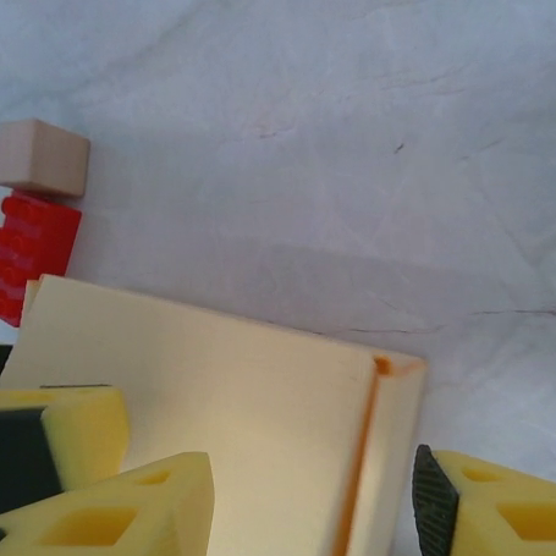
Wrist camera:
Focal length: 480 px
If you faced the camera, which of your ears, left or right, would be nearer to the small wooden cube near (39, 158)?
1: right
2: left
1: right
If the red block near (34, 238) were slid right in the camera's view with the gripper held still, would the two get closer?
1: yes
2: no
1: yes
